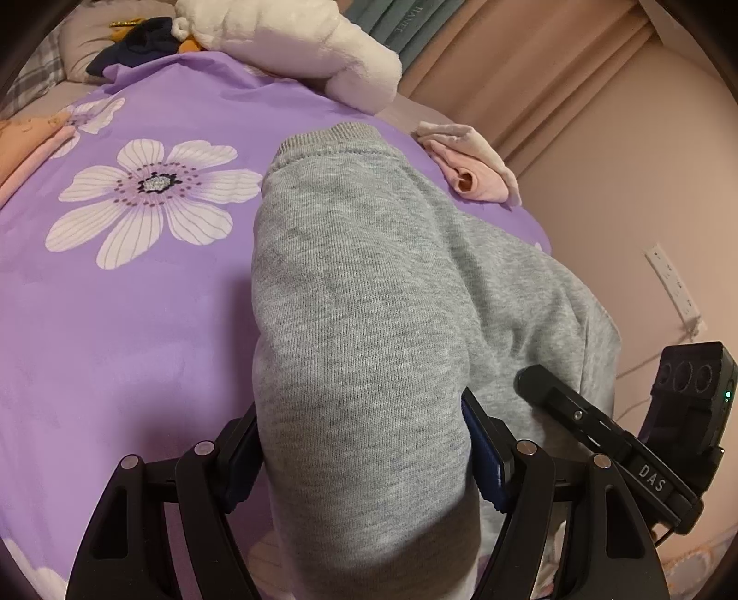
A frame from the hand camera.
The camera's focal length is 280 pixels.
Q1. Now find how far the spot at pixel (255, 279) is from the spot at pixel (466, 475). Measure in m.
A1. 0.098 metres

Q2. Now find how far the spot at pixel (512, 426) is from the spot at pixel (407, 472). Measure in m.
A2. 0.092 metres

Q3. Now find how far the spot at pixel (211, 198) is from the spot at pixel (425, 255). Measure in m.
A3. 0.271 metres

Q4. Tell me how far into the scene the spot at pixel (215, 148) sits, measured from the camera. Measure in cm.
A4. 30.7 centimetres

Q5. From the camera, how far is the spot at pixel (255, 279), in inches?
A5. 3.8 inches

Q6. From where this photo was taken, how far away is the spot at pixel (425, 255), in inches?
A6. 4.0 inches

